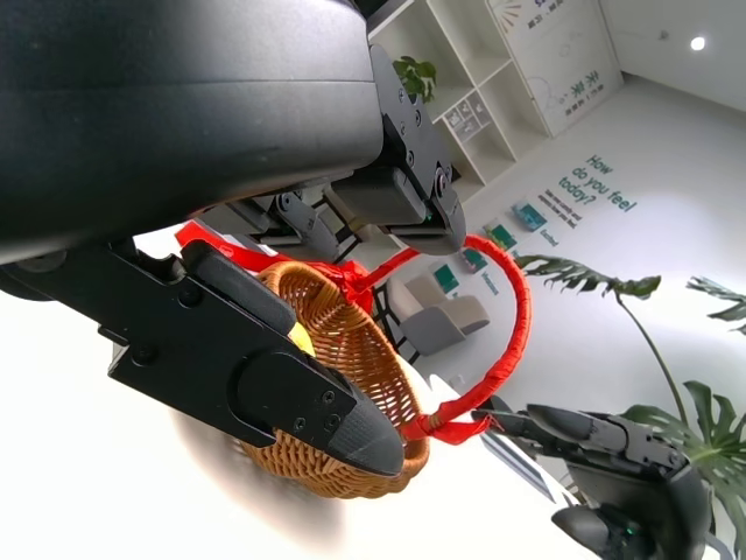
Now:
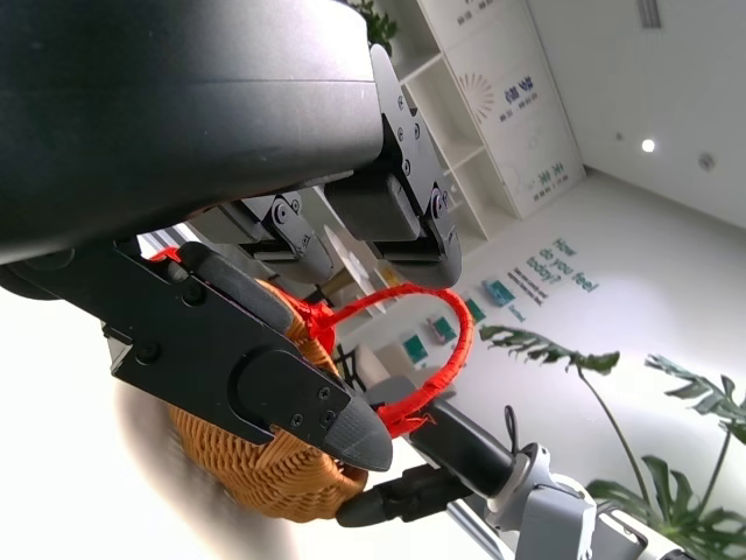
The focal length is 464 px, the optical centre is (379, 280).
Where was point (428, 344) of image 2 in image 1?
[459, 273]
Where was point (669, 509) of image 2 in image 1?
[711, 431]
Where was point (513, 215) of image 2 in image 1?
[543, 132]
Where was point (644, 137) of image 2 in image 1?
[693, 34]
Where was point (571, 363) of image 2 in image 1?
[609, 289]
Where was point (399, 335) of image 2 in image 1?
[428, 266]
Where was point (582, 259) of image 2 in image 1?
[618, 176]
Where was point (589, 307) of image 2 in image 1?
[625, 226]
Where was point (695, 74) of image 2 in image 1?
out of view
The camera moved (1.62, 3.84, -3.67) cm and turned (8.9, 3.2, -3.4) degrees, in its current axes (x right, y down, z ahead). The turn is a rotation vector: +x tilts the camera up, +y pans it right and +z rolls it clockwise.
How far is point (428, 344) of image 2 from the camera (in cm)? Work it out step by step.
Same point in image 1: (459, 273)
Lens distortion: small
With the camera's turn undone = (459, 273) rotated by (-8.9, -3.2, 3.4) degrees = (431, 349)
Parallax in y = 349 - 344 = 5 px, too small to triangulate
Depth by eye ≈ 374.1 cm
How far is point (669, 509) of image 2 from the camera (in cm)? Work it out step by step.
Same point in image 1: (711, 431)
Lens distortion: small
With the camera's turn undone = (711, 431) rotated by (-8.9, -3.2, 3.4) degrees = (682, 528)
Parallax in y = 528 - 509 = 19 px
Pixels from centre = 528 - 280 = 248 px
Depth = (focal length × move down - pixels from centre × move ahead) / parallax = (464 × 3.84 - 248 × (-3.67)) / 19 = (1781.76 - (-910.16)) / 19 = 2691.92 / 19 = 141.7 cm
